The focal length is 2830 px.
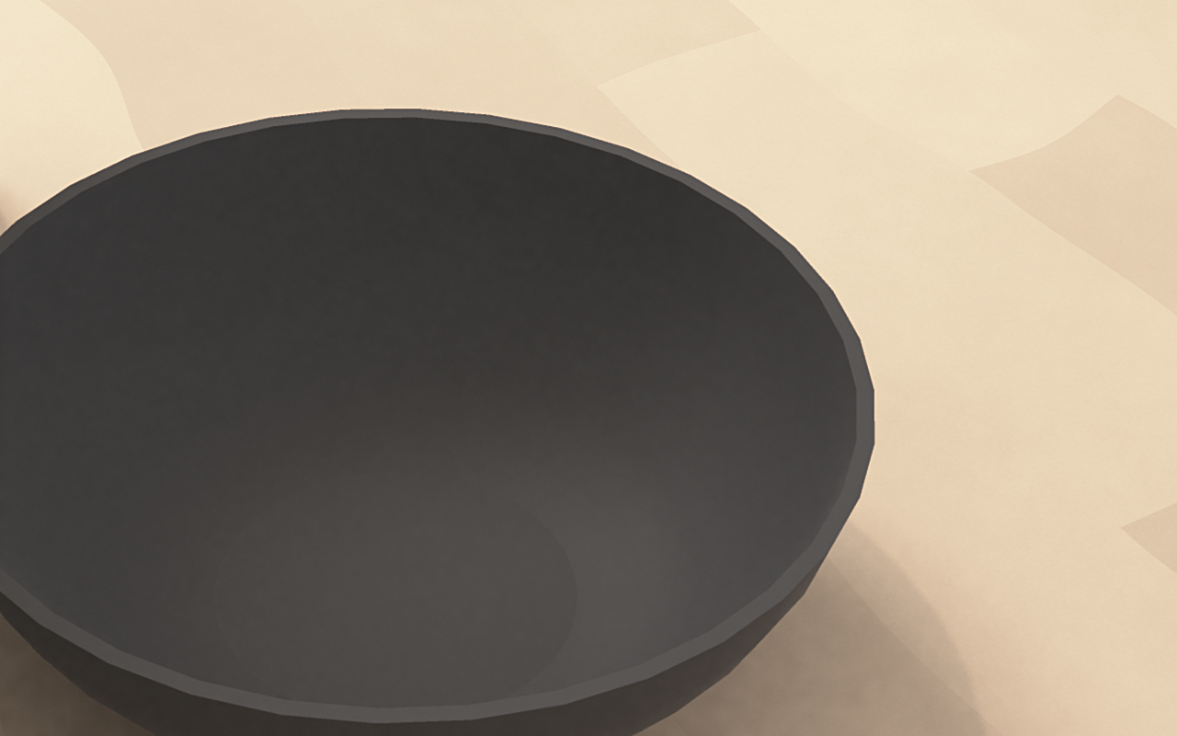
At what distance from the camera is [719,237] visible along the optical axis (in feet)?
1.68

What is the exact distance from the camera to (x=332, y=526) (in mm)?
512

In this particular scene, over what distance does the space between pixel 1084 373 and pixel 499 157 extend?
0.417 feet

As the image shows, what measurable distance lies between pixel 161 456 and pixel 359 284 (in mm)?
52

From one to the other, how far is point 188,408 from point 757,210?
0.14 meters

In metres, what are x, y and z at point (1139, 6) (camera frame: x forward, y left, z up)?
(0.674, -0.132, 0.086)

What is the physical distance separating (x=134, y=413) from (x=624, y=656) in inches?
3.98

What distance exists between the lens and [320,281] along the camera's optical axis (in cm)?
53.3

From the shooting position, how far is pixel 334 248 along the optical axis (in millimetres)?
533

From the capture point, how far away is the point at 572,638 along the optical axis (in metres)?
0.49

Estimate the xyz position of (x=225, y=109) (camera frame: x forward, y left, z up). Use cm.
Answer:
(62.1, 8.0, 5.7)

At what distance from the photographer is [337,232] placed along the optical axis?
0.53m

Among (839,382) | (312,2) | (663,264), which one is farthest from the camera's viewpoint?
(312,2)

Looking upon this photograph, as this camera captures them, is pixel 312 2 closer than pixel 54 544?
No

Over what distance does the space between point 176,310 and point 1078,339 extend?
183mm

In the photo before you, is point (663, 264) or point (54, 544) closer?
point (54, 544)

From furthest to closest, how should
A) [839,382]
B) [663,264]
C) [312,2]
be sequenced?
[312,2] → [663,264] → [839,382]

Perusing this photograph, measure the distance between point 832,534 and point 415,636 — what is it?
86 millimetres

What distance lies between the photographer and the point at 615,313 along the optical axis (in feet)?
1.73

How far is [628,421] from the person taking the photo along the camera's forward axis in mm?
522

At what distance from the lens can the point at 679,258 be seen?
0.52m

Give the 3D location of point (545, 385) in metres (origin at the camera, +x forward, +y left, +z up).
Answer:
(0.531, 0.008, -0.003)

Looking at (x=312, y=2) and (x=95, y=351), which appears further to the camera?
(x=312, y=2)
